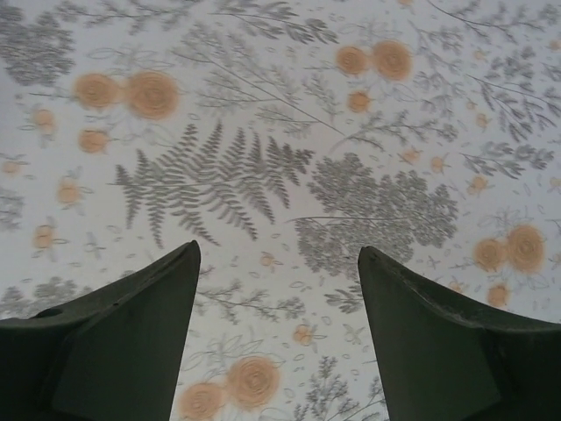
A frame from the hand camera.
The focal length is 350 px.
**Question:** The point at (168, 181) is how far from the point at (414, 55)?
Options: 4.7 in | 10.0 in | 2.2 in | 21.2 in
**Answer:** 10.0 in

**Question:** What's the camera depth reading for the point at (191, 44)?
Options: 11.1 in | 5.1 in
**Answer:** 11.1 in

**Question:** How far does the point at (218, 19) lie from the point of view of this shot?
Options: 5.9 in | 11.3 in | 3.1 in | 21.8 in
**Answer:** 11.3 in

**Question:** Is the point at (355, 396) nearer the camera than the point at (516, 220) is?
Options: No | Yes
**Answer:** Yes

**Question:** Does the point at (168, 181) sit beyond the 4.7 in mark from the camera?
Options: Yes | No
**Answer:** Yes

